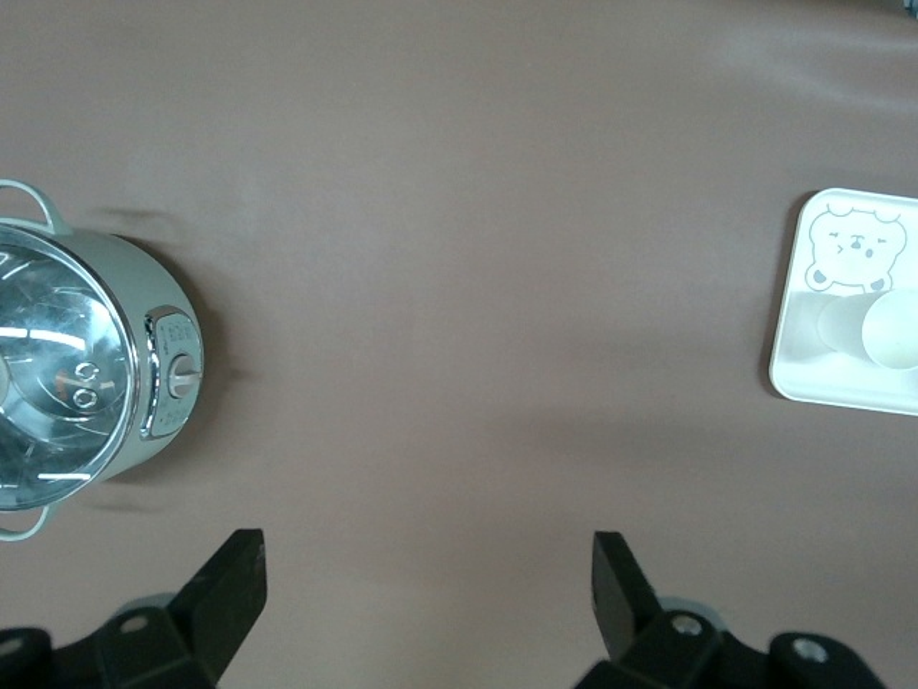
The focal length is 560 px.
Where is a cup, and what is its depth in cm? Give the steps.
Position in the image: (894, 335)
Endpoints: (867, 294), (867, 359)
Apparent span = 359 - 294 = 65 px
Real span ≈ 6.8 cm
Distance = focal length × real span / apparent span = 560 × 6.8 / 65 = 58.6 cm
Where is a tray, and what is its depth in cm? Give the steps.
Position in the image: (803, 376)
Endpoints: (841, 405), (867, 193)
Apparent span = √((867 - 841)² + (405 - 193)²) = 214 px
Real span ≈ 22.1 cm
Distance = focal length × real span / apparent span = 560 × 22.1 / 214 = 57.8 cm
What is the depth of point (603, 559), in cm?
13.7
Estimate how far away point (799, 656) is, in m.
0.095
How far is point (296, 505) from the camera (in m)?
0.605
